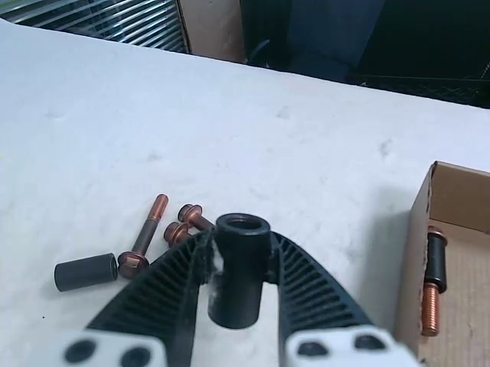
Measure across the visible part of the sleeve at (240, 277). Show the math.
True span ≈ 4.4 cm
Edges: (237, 328), (244, 214)
Span in the image = √((244 − 237)² + (328 − 214)²) = 114 px
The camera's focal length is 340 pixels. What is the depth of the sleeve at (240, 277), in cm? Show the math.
Distance = focal length × true span / span in the image = 340 × 4.4 / 114 = 13.1 cm
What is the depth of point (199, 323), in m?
0.20
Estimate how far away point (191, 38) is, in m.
1.45
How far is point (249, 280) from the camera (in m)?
0.13
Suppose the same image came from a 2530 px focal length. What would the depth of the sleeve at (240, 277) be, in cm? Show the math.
Distance = focal length × true span / span in the image = 2530 × 4.4 / 114 = 97.6 cm
